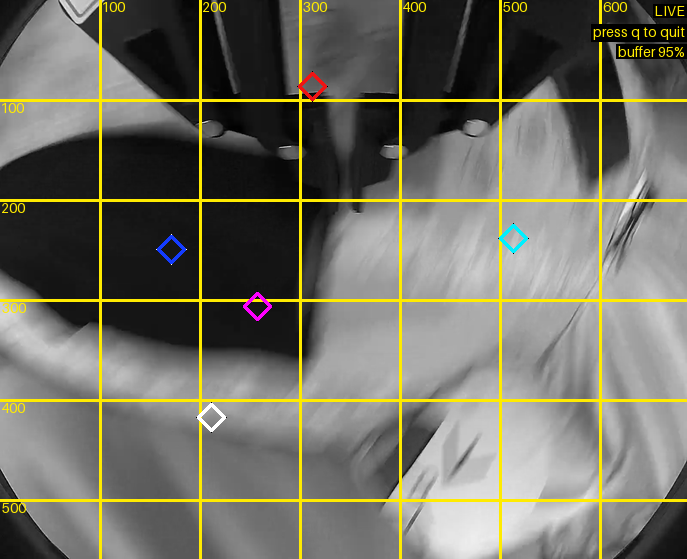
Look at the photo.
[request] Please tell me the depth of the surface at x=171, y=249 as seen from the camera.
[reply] Depth: 5.9 in.
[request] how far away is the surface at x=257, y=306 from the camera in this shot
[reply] I'd say 7.0 in.
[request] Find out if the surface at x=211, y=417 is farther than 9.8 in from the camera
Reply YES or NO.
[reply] YES
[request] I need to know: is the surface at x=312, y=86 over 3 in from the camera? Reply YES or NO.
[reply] YES
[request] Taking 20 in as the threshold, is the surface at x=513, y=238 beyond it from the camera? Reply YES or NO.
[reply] NO
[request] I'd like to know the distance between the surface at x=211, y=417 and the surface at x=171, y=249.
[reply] 16.3 in
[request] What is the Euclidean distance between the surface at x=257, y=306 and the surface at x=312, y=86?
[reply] My estimate is 5.7 in.
